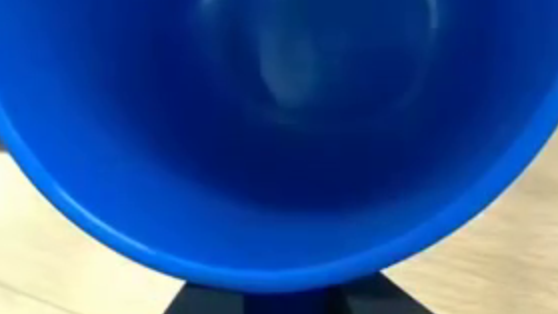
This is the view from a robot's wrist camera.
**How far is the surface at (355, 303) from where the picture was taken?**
83 mm.

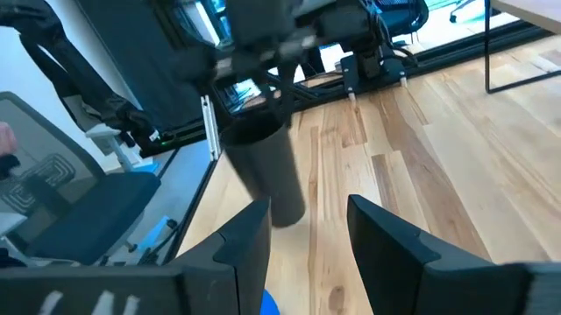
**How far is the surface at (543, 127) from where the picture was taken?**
370 mm.

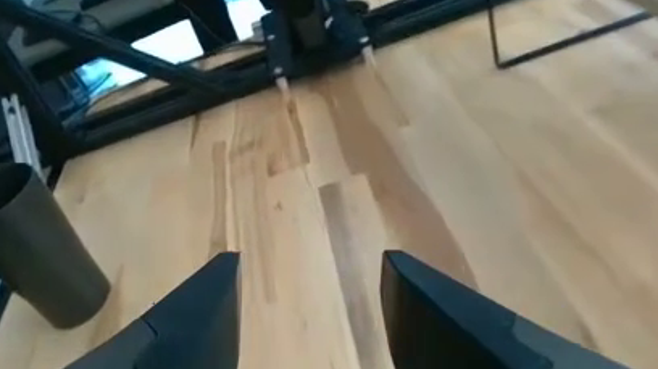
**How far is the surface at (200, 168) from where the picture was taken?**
554 mm.

